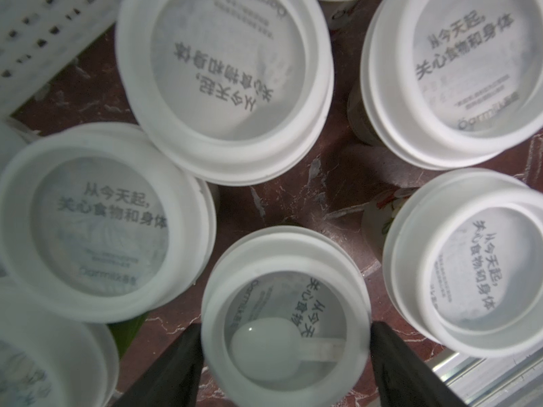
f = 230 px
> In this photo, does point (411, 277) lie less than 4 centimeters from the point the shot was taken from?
No
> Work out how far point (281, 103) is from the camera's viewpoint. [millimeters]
84 millimeters
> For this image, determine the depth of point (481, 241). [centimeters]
9.1 centimeters
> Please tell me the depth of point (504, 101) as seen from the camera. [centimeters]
8.0 centimeters
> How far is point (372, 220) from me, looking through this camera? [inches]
5.4 inches
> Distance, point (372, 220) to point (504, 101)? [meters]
0.078 meters
